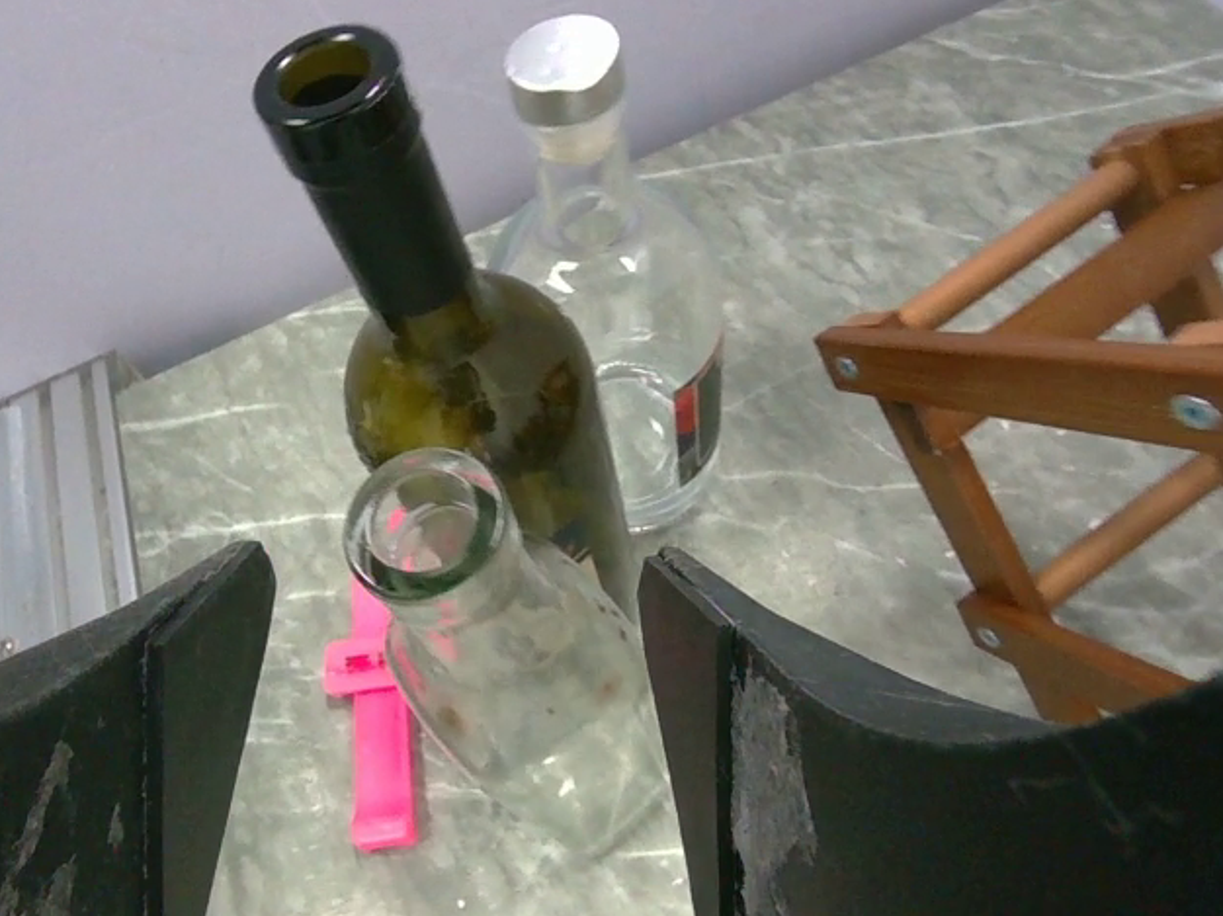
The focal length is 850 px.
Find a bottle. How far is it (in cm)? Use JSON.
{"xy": [602, 243], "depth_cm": 29.3}
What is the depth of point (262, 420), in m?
0.503
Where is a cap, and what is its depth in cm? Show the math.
Position in the image: (567, 51)
Edge pixels: (510, 84), (618, 57)
Size in pixels = √((618 − 510)² + (84 − 57)²) = 111 px
True size ≈ 3.1 cm
Depth = focal length × true size / size in pixels = 850 × 3.1 / 111 = 23.7 cm
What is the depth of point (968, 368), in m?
0.210
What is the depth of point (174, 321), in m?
0.550
